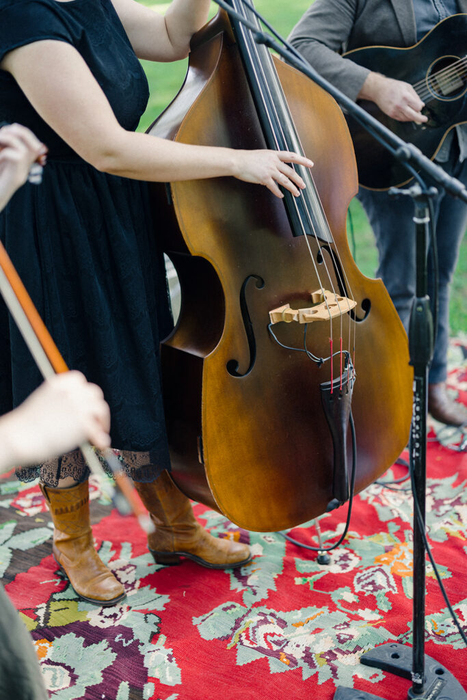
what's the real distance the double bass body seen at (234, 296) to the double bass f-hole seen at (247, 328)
0.2 ft
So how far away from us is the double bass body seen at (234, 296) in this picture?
6.3 ft
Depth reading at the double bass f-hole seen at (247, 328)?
6.4 ft
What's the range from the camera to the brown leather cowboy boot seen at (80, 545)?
7.2 ft
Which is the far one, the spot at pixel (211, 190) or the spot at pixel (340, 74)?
the spot at pixel (340, 74)
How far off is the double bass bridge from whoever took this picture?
6.4 ft
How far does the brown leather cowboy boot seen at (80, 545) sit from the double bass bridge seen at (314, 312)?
2.5 ft
